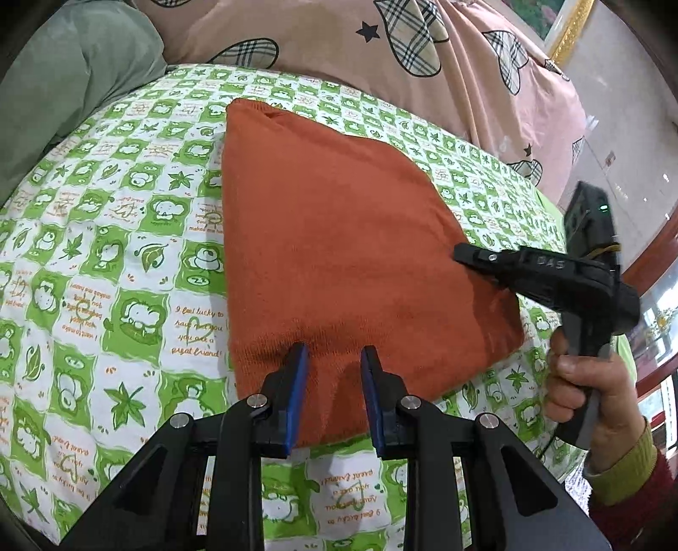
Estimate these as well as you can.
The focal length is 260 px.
At which pixel can you see the folded orange knit garment, and how far away, in centimetres? Answer NOT_FOUND if you can't see it.
Answer: (339, 237), 17 cm
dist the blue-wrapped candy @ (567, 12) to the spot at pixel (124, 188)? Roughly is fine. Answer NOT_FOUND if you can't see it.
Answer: NOT_FOUND
